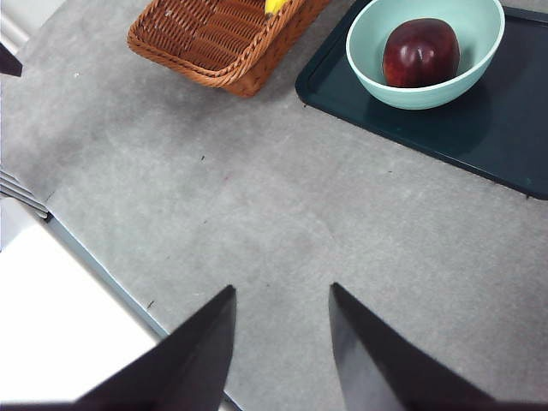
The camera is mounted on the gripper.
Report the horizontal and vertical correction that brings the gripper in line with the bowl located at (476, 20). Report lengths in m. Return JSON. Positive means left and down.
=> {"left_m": -0.16, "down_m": -0.10}
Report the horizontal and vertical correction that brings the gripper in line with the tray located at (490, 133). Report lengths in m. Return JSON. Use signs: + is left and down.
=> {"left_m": -0.17, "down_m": -0.01}
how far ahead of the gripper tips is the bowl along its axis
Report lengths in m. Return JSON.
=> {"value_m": 0.25}
